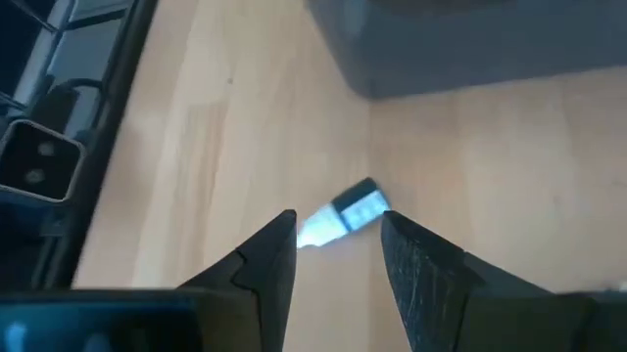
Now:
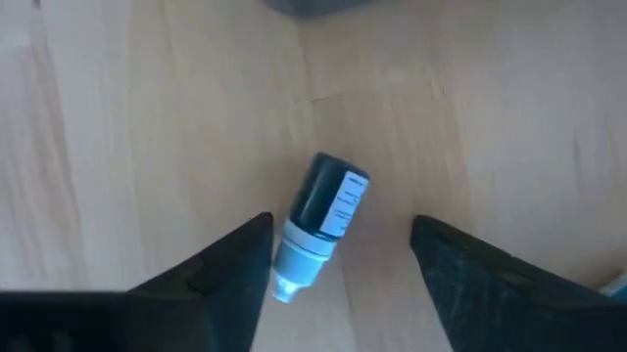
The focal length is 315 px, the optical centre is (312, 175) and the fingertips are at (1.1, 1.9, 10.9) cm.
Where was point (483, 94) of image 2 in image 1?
[488, 157]
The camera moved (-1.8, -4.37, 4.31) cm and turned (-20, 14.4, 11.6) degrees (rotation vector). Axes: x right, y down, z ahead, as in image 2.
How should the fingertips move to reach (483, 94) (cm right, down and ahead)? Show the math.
Same point in image 1: (488, 157)
Lens distortion: small
Without the rotation = (488, 157) rotated by (20, -14.4, -11.6) degrees = (389, 19)
Parallax in x = 389 - 483 = -94 px
Pixels from centre = 389 - 312 = 77 px
Depth = (focal length * move right - pixels from centre * move ahead) / parallax = (315 * (-1.8) - 77 * 4.31) / (-94) = (-567 - 331.87) / (-94) = -898.87 / (-94) = 9.6 cm
Right of the camera = (x - centre x) * depth / focal length = (483 - 312) * 9.6 / 315 = 5.2 cm
Down from the camera = (y - centre y) * depth / focal length = (94 - 175) * 9.6 / 315 = -2.5 cm
From the fingertips = (right, down, depth) - fingertips = (5.2, -2.5, 9.6) - (1.1, 1.9, 10.9) = (4.1, -4.4, -1.3) cm
Between the fingers? no
